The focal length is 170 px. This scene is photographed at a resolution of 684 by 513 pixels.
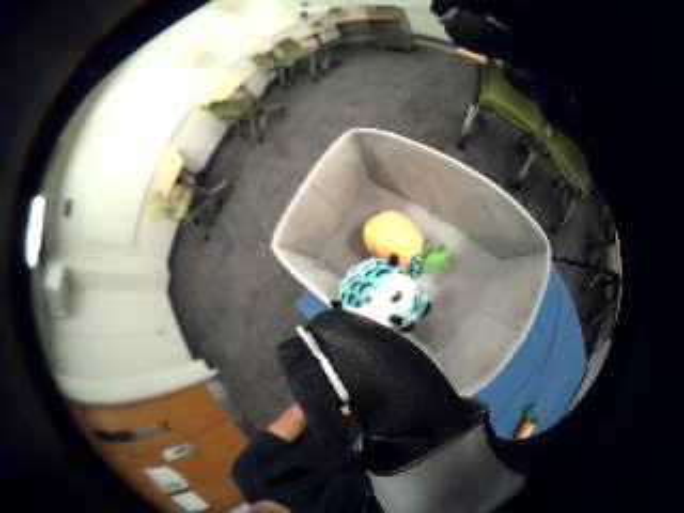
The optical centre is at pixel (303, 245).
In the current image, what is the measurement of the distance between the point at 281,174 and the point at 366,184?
4.468ft

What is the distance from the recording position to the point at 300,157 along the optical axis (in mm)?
1459

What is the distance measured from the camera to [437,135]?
859mm

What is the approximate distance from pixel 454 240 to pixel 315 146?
4.825ft

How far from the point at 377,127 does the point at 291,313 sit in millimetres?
1686

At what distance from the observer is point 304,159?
1431 mm

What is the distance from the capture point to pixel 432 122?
876mm

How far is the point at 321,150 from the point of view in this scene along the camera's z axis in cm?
134.8

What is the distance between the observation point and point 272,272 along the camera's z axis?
1423 mm

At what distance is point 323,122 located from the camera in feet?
4.569

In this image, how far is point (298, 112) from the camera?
5.278 feet

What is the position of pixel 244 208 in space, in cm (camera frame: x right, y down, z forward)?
(-65.2, -41.0, 174.3)

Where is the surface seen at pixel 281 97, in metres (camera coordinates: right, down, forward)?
(-0.330, -2.137, 1.850)

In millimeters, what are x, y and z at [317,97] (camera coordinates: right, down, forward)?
(155, -1733, 1507)

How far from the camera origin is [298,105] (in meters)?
1.634

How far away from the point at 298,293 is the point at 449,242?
3.694 feet
